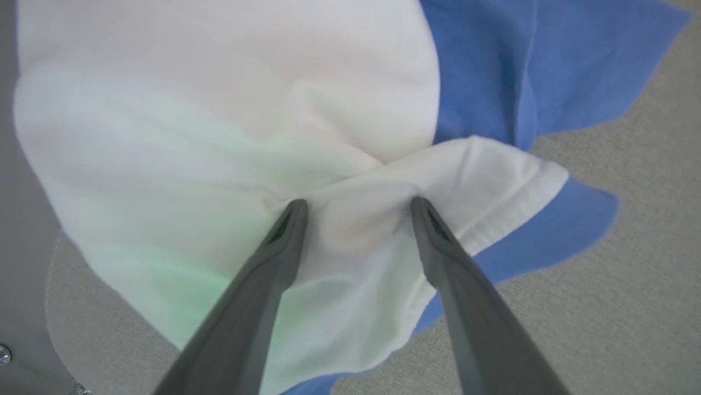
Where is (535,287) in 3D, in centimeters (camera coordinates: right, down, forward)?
(11.6, 6.2, 16.4)

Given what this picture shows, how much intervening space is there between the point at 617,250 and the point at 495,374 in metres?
0.171

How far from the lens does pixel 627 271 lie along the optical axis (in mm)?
163

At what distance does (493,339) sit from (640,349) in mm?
207

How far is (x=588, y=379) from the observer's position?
17.1 cm

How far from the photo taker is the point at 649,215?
0.160m

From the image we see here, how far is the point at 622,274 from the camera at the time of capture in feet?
0.534

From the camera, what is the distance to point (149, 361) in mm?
179

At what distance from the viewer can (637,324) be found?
16.6cm

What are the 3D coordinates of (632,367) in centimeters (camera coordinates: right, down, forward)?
(19.5, 12.4, 17.0)

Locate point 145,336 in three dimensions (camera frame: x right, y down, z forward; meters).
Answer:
(-0.139, 0.101, 0.177)

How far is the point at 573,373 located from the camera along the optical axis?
0.170 meters

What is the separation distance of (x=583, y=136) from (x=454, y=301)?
5.92 inches

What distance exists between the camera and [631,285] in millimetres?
164

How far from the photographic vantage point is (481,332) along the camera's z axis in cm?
6.7

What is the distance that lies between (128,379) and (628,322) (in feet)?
1.135

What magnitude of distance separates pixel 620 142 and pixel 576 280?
89mm
